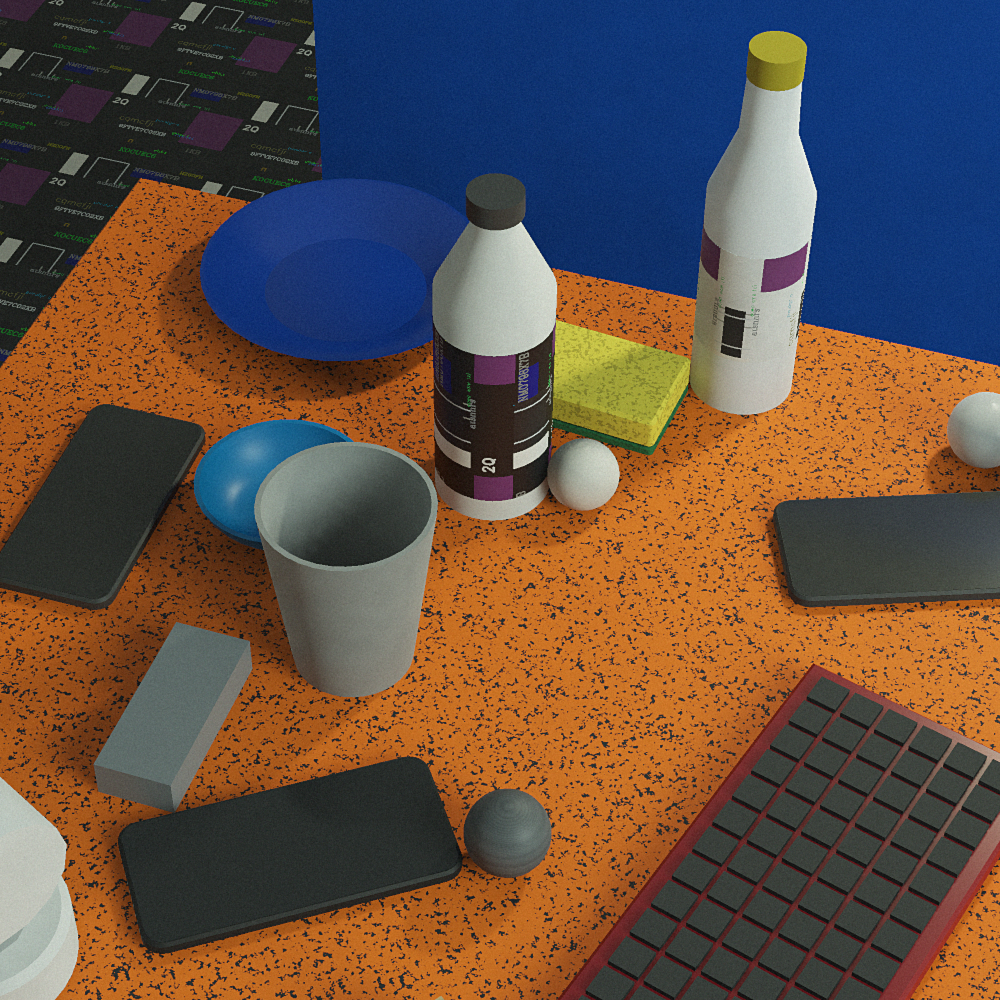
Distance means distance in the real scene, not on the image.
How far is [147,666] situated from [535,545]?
0.221m

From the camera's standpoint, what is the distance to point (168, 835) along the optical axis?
110.3 cm

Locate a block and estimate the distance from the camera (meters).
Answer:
(173, 717), 1.137 meters

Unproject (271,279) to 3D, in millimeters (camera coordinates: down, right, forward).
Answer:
(-135, -140, 1407)

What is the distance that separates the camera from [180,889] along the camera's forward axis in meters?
1.081

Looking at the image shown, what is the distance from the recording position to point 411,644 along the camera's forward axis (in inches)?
46.18

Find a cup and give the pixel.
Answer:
[347,526]

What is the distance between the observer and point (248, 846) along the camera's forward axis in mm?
1099

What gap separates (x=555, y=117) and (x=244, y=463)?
57.1 centimetres

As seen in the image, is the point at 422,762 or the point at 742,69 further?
the point at 742,69

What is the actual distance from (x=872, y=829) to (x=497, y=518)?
0.287 m

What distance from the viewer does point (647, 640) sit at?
1.206m

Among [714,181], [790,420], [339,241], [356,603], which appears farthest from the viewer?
[339,241]

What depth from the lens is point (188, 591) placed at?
1.227m

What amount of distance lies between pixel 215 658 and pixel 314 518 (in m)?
0.087

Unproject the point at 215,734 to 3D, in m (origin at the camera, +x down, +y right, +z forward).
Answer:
(0.118, -0.143, 1.155)

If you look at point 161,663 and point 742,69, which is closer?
point 161,663

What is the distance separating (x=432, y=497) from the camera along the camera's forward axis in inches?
44.34

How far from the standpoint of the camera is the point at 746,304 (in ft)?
4.176
